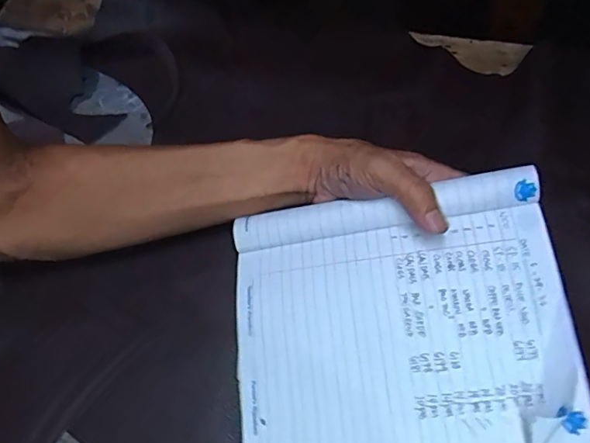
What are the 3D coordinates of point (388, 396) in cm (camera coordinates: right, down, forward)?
(5.9, 11.2, 30.3)

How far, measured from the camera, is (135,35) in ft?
1.576

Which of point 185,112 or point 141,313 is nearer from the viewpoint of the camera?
point 141,313

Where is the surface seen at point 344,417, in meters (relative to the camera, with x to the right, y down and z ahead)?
(0.032, 0.126, 0.304)

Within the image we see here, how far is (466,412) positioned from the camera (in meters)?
0.290

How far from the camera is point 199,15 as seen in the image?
51.3 centimetres

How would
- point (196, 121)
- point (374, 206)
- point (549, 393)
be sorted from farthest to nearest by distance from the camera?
1. point (196, 121)
2. point (374, 206)
3. point (549, 393)

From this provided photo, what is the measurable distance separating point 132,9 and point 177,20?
0.048 meters

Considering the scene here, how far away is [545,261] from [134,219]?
0.909 ft

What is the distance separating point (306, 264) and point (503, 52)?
1.165 ft

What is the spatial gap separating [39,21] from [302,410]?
510 mm

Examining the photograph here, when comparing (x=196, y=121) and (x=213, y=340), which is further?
(x=196, y=121)

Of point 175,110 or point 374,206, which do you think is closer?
point 374,206

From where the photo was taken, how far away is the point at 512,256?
12.02 inches

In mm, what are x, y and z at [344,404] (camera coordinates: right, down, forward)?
(32, 118, 307)

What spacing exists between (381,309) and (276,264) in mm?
81

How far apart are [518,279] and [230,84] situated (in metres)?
0.317

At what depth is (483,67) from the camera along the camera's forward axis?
513 millimetres

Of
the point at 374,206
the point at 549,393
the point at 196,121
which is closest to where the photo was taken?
the point at 549,393

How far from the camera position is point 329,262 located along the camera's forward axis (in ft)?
1.093

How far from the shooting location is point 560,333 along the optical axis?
28.9 cm

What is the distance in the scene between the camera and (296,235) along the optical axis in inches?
13.75

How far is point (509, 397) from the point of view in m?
0.287
